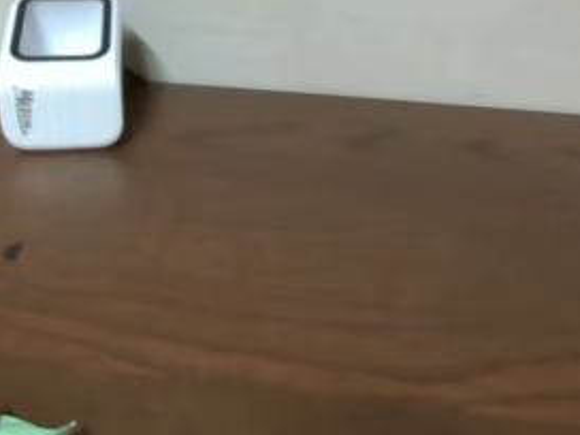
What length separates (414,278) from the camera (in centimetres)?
39.3

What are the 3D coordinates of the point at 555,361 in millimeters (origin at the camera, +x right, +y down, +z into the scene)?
(128, 69, 343)

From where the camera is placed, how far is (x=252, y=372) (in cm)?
32.9

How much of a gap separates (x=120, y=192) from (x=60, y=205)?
0.039m

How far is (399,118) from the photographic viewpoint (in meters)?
0.567

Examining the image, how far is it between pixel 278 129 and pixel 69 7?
18.6 centimetres

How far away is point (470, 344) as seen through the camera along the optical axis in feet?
1.150

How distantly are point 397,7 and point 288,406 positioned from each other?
1.193 ft

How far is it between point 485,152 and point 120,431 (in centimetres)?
34.4

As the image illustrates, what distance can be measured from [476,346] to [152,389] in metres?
0.159

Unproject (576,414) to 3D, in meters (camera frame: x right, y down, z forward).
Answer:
(0.127, 0.087, 0.315)

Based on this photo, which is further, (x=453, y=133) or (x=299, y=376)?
(x=453, y=133)

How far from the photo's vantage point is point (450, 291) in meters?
0.384

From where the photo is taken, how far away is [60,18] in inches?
20.18

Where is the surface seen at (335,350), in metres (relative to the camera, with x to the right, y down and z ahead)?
(0.022, 0.065, 0.342)

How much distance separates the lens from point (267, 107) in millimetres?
574

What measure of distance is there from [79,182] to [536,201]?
307mm

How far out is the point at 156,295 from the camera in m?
0.372

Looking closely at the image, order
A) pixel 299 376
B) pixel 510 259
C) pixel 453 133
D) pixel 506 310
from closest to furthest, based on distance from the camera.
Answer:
pixel 299 376 < pixel 506 310 < pixel 510 259 < pixel 453 133

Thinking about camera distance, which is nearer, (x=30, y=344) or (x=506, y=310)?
(x=30, y=344)

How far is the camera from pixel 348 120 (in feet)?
1.836

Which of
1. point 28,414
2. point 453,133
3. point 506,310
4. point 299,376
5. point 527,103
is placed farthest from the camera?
point 527,103
